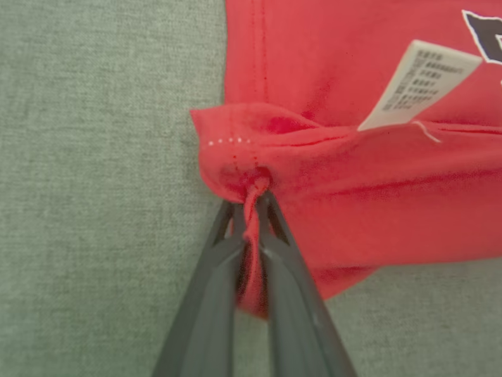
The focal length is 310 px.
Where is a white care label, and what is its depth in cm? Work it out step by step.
Position in the image: (418, 84)
Opposite edges: (358, 127), (452, 48)
Apparent size = √((452 − 358)² + (127 − 48)²) = 123 px
Physical size ≈ 3.8 cm
Depth = focal length × physical size / apparent size = 310 × 3.8 / 123 = 9.6 cm
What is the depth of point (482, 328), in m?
0.12
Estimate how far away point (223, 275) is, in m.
0.07
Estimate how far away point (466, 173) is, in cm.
13.1
